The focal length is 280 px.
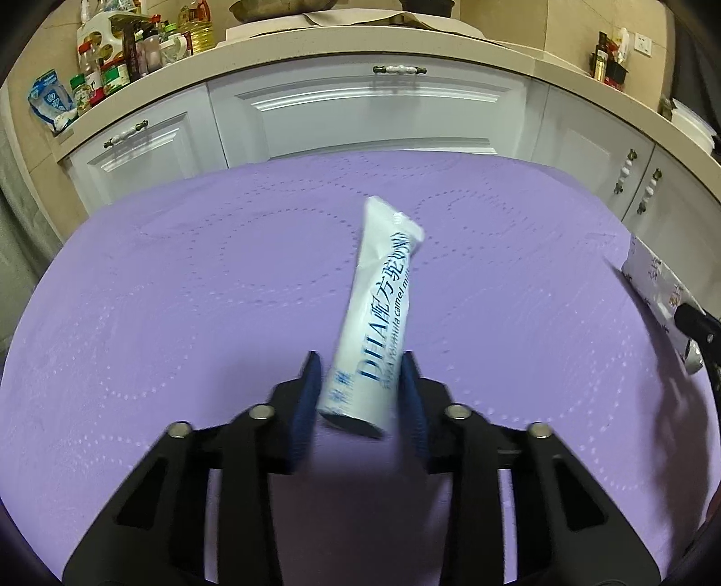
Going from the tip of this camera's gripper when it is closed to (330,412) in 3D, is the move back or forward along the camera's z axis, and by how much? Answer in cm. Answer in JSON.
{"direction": "back", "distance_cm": 3.2}

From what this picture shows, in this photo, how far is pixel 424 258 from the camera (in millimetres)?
181

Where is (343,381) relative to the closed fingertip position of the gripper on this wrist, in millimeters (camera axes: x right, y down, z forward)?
(-7, 1, -23)

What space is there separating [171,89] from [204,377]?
1.846 ft

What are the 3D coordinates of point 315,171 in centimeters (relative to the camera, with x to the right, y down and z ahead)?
(-4.8, -12.3, 26.4)

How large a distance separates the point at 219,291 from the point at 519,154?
902 millimetres

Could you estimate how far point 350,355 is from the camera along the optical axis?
0.115 metres

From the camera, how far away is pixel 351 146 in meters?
0.584

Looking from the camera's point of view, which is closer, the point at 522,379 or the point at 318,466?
the point at 318,466

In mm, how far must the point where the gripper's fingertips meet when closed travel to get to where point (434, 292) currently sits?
63

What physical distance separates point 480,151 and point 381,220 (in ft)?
2.295

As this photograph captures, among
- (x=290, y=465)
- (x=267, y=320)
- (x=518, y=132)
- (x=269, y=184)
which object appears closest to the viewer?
(x=290, y=465)

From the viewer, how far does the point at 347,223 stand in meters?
0.205

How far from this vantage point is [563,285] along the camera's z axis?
0.162 meters

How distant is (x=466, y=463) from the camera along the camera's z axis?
58mm

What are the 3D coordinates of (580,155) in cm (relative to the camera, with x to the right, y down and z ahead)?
(55.2, -34.5, 47.7)

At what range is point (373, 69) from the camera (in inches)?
17.22

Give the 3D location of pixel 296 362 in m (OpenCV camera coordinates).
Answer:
(-0.034, 0.036, 0.136)

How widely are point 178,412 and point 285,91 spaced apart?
1.901 feet

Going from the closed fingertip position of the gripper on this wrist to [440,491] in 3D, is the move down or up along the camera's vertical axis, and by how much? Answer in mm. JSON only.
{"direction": "down", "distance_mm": 50}

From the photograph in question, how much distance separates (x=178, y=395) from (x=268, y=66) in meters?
0.566

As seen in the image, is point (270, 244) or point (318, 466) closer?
point (318, 466)

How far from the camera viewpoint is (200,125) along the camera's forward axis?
1.396 feet

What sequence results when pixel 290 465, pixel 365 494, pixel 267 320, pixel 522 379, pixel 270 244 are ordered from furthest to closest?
pixel 270 244, pixel 267 320, pixel 522 379, pixel 365 494, pixel 290 465

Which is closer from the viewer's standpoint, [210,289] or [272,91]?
[210,289]

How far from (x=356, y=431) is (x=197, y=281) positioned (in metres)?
0.148

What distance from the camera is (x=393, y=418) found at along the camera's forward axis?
0.382ft
